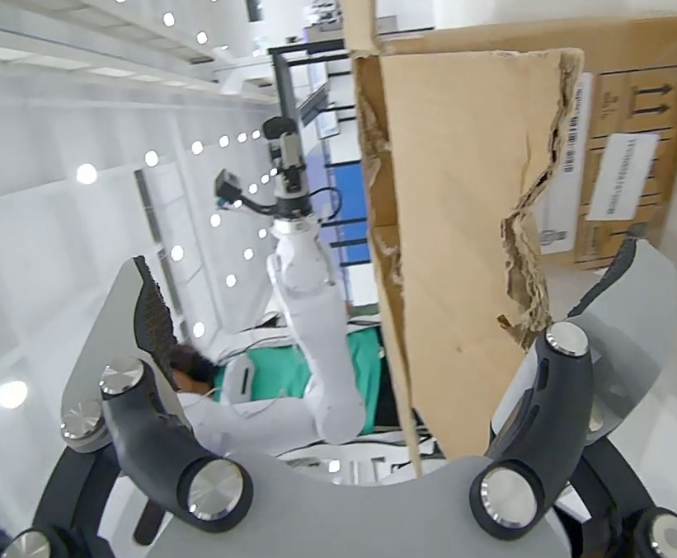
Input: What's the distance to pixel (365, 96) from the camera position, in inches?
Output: 17.8 in.
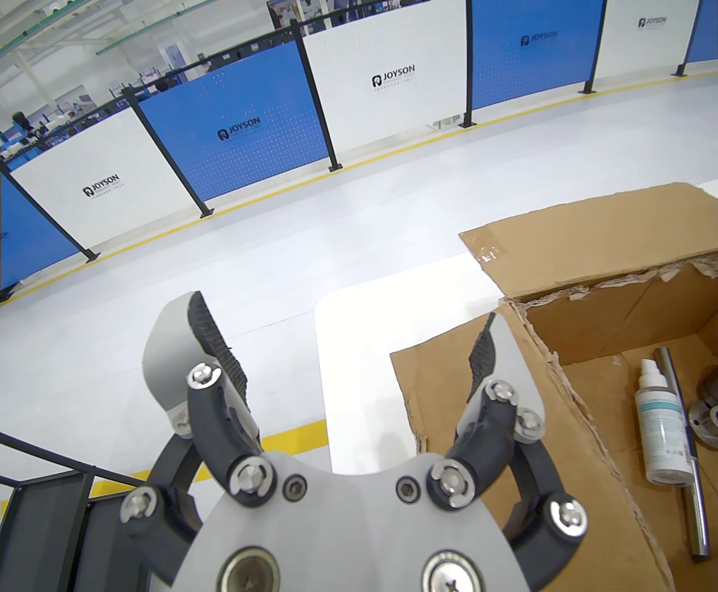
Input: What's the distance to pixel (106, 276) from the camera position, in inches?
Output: 93.4 in.
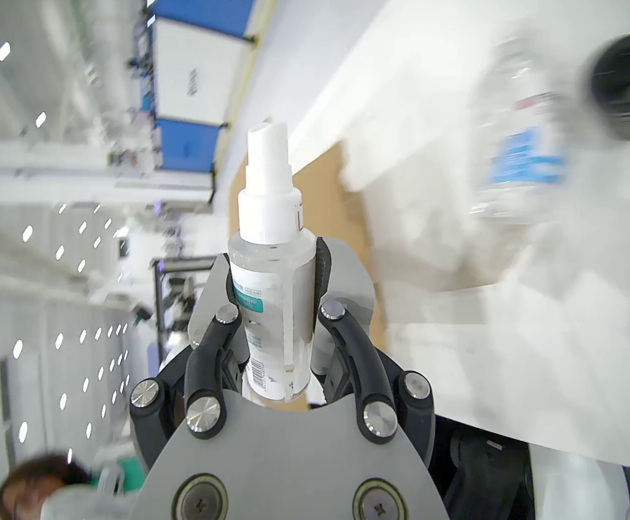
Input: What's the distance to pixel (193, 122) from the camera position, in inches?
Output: 135.0 in.
